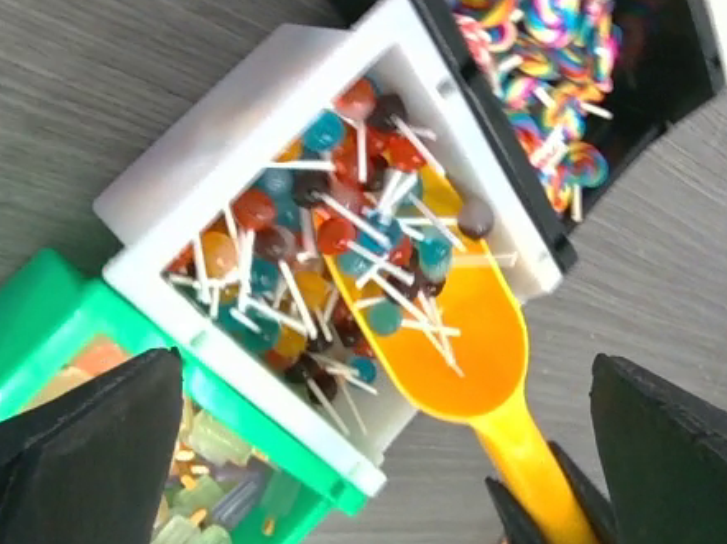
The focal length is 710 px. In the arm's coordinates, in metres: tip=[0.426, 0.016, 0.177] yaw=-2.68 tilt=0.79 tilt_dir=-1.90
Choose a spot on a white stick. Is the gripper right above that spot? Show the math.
White stick: at (341, 209)
Spot straight below the gripper: (198, 238)
Offset right in the picture ≈ 0.048 m
Offset up in the picture ≈ 0.004 m
Picture right, in the arm's axes = (cos(yaw), sin(yaw)) = (cos(-2.68), sin(-2.68)) = (-0.895, -0.445)
Picture up, in the arm's axes = (-sin(yaw), cos(yaw)) = (0.445, -0.895)
Move = offset right × picture right + offset up × picture up = 0.048 × (-0.895, -0.445) + 0.004 × (0.445, -0.895) = (-0.041, -0.025) m
Target = tip + move = (0.426, 0.016) + (-0.041, -0.025) = (0.385, -0.009) m
Distance to move = √((-0.041)² + (-0.025)²) = 0.048 m
Lined up (within 0.02 m)? 0.048 ≥ 0.02, so no
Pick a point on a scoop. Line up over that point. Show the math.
Scoop: at (476, 398)
Spot straight below the gripper: (198, 238)
Offset right in the picture ≈ 0.095 m
Offset up in the picture ≈ -0.076 m
Picture right, in the arm's axes = (cos(yaw), sin(yaw)) = (cos(-2.68), sin(-2.68)) = (-0.895, -0.445)
Picture up, in the arm's axes = (-sin(yaw), cos(yaw)) = (0.445, -0.895)
Move = offset right × picture right + offset up × picture up = 0.095 × (-0.895, -0.445) + (-0.076) × (0.445, -0.895) = (-0.119, 0.026) m
Target = tip + move = (0.426, 0.016) + (-0.119, 0.026) = (0.307, 0.042) m
Distance to move = √((-0.119)² + 0.026²) = 0.122 m
Lined up already (within 0.02 m)? 0.122 ≥ 0.02, so no
